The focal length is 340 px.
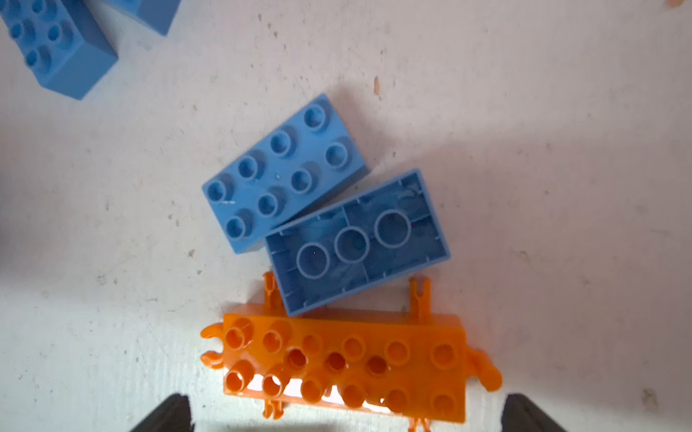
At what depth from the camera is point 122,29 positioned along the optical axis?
17.4 cm

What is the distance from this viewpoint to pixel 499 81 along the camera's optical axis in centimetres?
13.6

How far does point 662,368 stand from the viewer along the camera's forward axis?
0.123m

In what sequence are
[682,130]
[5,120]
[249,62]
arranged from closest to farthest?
[682,130]
[249,62]
[5,120]

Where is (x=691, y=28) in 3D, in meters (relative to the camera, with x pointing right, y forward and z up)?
(0.126, 0.123, 0.064)

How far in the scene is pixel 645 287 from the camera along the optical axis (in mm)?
124

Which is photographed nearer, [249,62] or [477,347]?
[477,347]

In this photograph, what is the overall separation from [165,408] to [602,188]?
0.160 meters

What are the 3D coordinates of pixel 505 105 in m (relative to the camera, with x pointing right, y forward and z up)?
(0.064, 0.136, 0.042)

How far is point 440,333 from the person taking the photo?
0.119 metres

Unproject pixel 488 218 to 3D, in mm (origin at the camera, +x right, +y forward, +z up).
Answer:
(58, 136, -1)

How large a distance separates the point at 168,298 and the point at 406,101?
0.143 meters

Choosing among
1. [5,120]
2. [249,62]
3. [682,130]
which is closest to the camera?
[682,130]

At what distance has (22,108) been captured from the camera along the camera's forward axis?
7.36 inches

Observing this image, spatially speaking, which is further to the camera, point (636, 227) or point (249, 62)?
point (249, 62)

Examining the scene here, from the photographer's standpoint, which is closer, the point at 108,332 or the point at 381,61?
the point at 381,61

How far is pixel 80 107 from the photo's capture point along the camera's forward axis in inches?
7.04

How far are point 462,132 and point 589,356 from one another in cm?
9.5

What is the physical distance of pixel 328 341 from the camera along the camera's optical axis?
12.9 centimetres

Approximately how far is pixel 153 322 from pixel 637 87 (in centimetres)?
23.0

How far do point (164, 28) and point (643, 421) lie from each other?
0.258 meters

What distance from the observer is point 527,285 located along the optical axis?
0.133 metres

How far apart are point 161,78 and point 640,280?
22.4cm
